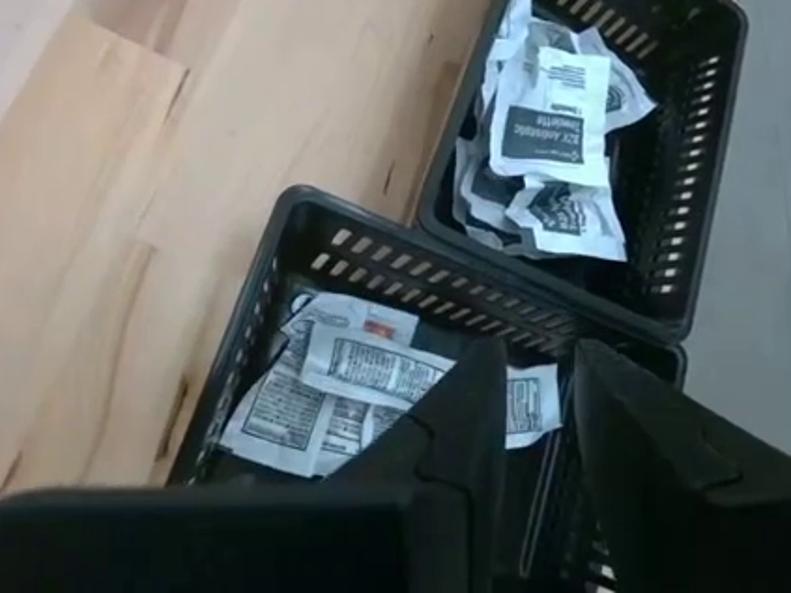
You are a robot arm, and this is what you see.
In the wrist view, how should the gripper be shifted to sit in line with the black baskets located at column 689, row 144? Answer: Right by 0.078 meters and up by 0.008 meters
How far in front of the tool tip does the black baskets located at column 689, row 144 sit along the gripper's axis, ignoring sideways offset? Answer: 0.169 meters
